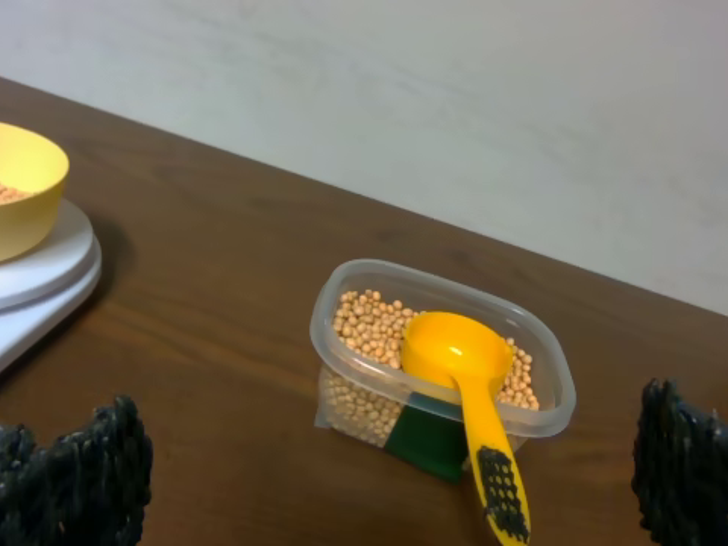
Prompt: Which object lies further away from the lens, the surface at 0,111 or the surface at 178,379?
Response: The surface at 0,111

Prompt: Say the depth of the surface at 155,460.
Response: About 255 mm

Prompt: Camera-to-surface at 375,275 range?
Response: About 337 mm

Prompt: The surface at 325,203 closer than the surface at 658,496?
Response: No

Prompt: Taking depth into account, what's the distance between the surface at 155,460 and the surface at 375,275?
Response: About 170 mm

Prompt: How far away from the viewer does the surface at 483,78 sit?
Response: About 530 mm

Prompt: Measure how far the surface at 178,379 and the surface at 483,78 are from each other.
Response: About 433 mm

